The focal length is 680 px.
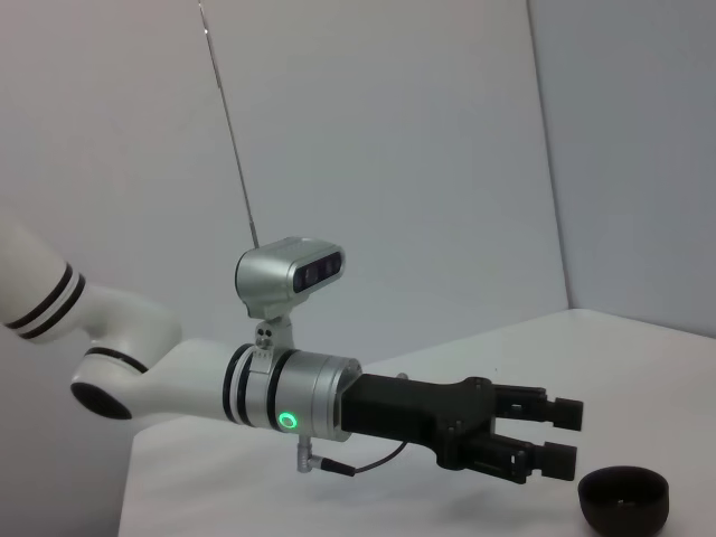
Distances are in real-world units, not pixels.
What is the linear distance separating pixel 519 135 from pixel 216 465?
21.55 inches

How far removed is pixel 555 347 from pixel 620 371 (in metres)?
0.12

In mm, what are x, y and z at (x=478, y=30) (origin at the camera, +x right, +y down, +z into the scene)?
(139, -294, 838)

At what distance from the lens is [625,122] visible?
753mm

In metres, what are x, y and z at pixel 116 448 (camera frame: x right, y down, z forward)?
(-0.280, 0.201, 0.770)

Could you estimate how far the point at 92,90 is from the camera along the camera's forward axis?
0.72 m

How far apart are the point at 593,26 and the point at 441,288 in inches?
13.85

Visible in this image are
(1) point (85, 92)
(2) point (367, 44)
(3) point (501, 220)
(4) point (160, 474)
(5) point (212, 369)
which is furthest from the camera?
(3) point (501, 220)

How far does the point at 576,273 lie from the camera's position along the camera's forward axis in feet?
2.98

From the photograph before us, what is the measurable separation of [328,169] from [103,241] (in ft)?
0.87

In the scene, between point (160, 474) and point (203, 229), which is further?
point (203, 229)

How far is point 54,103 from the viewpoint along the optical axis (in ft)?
2.33

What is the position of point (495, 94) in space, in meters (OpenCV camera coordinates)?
(0.163, -0.221, 0.858)

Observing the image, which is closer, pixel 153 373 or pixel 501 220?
pixel 153 373

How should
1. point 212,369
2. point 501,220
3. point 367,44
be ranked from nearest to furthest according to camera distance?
point 212,369 → point 367,44 → point 501,220

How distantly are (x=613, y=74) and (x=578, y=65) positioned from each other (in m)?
0.06

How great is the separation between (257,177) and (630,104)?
0.42 meters

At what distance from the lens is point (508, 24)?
849 mm

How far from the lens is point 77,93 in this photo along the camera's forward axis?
2.345 feet

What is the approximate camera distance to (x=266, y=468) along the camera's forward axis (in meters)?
0.60

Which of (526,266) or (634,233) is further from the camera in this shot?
(526,266)

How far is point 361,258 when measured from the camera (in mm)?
834

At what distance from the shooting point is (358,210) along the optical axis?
0.82 metres
